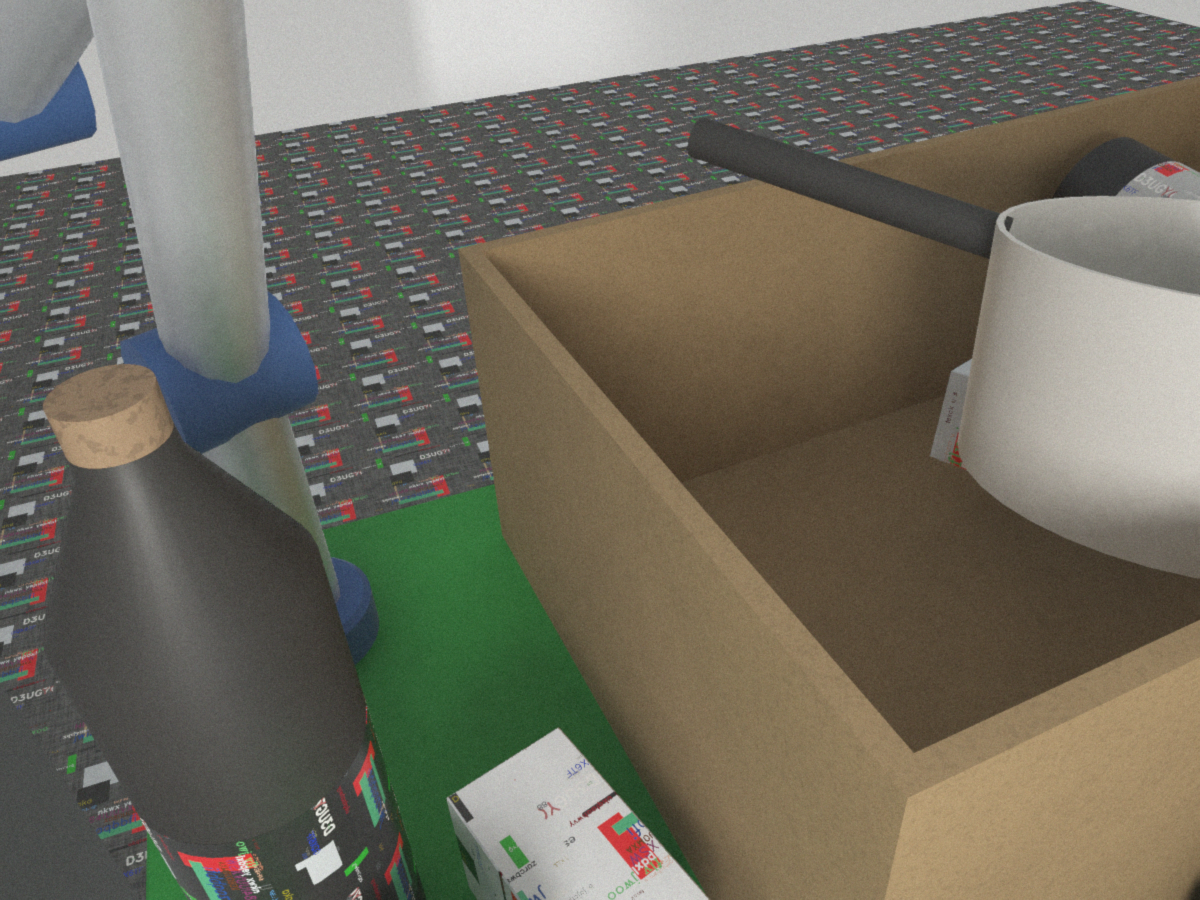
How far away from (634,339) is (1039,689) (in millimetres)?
319

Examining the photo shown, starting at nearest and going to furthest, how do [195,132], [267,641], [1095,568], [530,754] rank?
[267,641] < [195,132] < [530,754] < [1095,568]

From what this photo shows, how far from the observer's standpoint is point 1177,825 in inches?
14.51

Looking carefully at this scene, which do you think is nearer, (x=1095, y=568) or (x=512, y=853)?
(x=512, y=853)

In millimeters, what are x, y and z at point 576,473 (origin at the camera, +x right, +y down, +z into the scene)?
(-11, 11, 463)

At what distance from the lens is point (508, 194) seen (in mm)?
3702

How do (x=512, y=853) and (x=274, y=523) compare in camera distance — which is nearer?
(x=274, y=523)

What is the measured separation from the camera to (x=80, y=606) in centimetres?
28.4

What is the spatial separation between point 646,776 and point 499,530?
23.7 centimetres

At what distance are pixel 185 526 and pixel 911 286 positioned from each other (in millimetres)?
570

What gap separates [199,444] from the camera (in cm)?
47.2

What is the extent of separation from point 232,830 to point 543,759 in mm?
153

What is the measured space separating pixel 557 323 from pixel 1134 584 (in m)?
0.40

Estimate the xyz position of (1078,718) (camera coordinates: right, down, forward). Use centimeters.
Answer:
(13.7, 7.7, 27.6)

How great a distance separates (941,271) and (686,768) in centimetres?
44.7

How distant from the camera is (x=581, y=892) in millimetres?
391

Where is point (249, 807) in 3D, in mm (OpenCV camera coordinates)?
(-117, 120, 322)

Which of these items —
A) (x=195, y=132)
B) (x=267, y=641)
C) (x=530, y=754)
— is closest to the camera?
(x=267, y=641)

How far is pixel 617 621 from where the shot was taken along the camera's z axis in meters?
0.47

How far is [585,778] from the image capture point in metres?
0.43

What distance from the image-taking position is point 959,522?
666mm

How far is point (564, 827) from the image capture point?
415 mm
